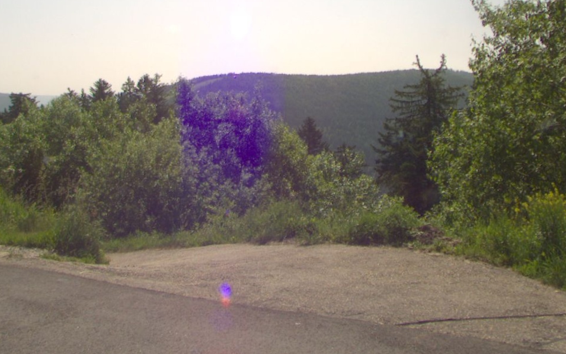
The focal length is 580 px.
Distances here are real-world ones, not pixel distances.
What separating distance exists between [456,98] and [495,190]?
50531mm

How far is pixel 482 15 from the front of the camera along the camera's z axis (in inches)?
520

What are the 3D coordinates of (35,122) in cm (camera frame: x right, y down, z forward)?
(-1086, -227, 2457)

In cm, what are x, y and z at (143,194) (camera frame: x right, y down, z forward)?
(-367, 44, 1505)

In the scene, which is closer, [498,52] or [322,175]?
[498,52]

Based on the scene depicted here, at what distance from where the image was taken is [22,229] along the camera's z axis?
8.96 metres

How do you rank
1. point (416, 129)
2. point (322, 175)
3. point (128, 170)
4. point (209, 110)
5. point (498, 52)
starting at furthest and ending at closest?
point (416, 129)
point (322, 175)
point (209, 110)
point (128, 170)
point (498, 52)

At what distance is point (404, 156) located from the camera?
58112mm

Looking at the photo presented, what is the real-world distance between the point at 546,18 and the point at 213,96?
11.0 metres

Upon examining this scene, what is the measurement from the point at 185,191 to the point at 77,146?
33.3 feet

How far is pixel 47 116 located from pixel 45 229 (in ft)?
54.4

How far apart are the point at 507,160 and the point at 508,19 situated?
119 inches

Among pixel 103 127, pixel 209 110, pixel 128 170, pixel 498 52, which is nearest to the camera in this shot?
pixel 498 52

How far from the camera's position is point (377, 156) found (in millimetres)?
58256

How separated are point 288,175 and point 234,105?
283cm

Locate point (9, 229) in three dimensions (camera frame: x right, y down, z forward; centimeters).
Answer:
(-413, 77, 854)

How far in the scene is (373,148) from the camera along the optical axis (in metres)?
57.7

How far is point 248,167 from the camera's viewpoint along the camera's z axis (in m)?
17.9

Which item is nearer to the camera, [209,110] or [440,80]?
[209,110]

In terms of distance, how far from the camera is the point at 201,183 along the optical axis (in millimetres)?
16148

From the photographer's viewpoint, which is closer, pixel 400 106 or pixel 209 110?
pixel 209 110

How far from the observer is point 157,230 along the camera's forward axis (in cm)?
1487

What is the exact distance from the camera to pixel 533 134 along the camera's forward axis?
37.1 ft
